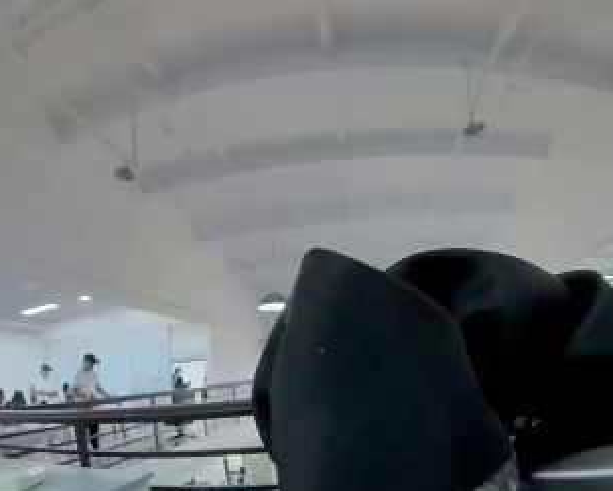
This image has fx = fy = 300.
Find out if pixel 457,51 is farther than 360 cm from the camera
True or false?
False
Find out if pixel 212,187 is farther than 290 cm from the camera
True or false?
True
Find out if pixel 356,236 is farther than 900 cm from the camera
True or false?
False
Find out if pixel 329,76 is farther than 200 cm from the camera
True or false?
True
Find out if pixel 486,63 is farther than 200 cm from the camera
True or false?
True
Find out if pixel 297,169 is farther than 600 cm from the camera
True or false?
False
